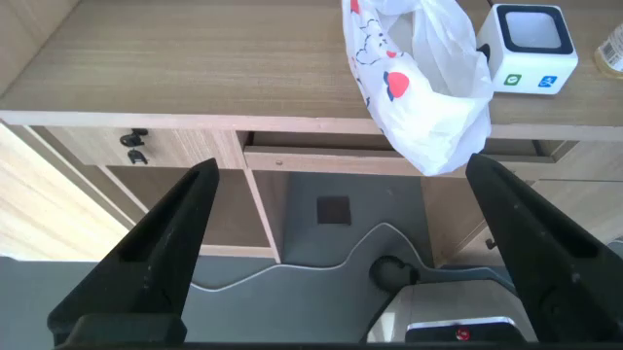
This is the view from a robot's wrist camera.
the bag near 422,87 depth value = 30.2 cm
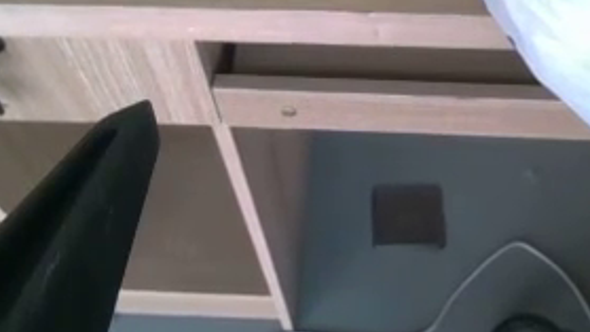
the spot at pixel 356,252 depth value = 108.0 cm
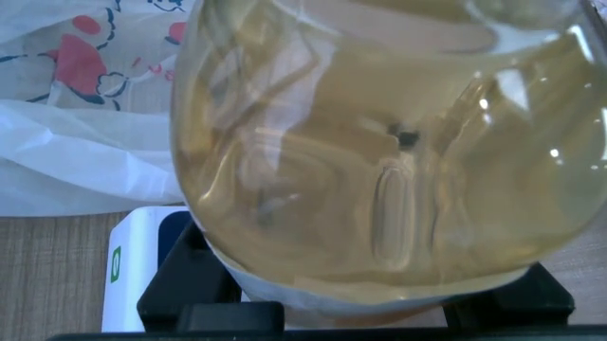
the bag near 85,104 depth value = 21.1 cm
